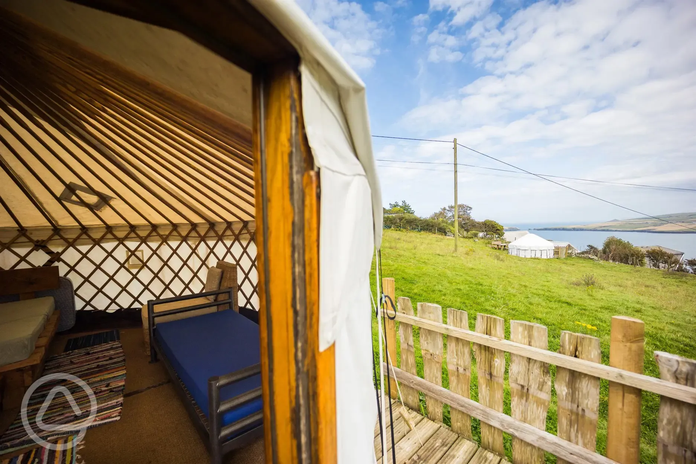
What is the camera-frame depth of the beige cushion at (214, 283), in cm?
299.6
